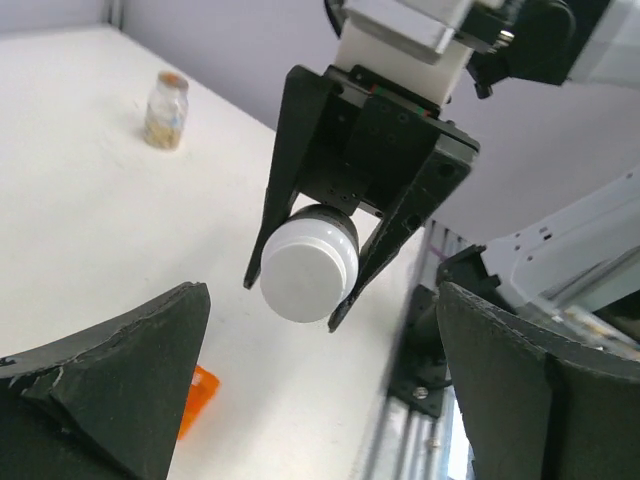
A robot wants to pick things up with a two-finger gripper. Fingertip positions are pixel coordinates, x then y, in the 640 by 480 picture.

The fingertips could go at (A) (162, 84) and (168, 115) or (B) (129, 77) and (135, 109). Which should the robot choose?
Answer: A

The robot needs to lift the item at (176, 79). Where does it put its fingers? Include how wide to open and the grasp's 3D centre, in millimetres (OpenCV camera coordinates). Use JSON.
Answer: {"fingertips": [[144, 103], [192, 97]], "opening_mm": 79, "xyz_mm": [-203, -193, 524]}

